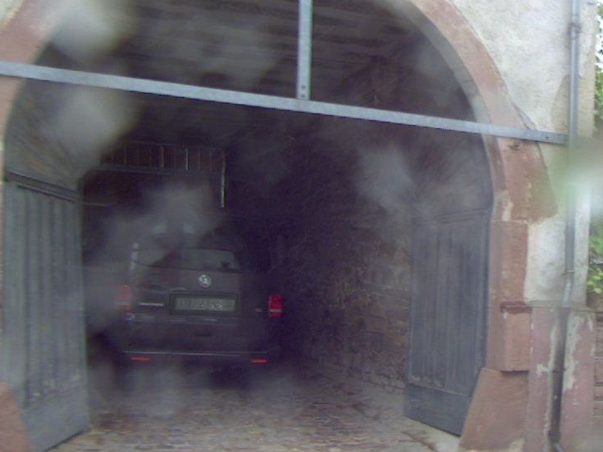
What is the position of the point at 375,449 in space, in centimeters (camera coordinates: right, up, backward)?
(63, -182, -679)

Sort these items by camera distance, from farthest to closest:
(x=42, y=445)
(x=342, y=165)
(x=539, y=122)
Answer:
(x=342, y=165)
(x=539, y=122)
(x=42, y=445)

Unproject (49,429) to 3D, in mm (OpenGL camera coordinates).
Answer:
(-1881, -1488, -6395)

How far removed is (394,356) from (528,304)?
2444 millimetres

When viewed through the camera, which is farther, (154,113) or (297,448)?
(154,113)

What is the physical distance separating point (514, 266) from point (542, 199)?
0.61 meters

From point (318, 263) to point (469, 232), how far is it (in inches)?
165

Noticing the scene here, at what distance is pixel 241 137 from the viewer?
47.8ft

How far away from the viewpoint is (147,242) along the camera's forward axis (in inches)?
337

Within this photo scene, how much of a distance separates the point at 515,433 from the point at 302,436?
185 centimetres

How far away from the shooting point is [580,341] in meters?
6.56

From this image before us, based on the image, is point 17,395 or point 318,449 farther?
point 318,449

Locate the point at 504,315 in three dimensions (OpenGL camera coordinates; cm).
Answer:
(163, -69, -640)

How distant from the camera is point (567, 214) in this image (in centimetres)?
648

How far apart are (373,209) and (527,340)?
3.22 meters

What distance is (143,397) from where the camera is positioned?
8341 millimetres

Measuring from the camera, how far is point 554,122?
671 centimetres

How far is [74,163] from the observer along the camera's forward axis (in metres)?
7.07

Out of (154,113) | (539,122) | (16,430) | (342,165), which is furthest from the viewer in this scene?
(154,113)

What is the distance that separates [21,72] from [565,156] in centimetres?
406

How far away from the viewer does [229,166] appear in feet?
50.0

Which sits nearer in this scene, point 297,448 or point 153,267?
point 297,448

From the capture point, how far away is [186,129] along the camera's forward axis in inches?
572
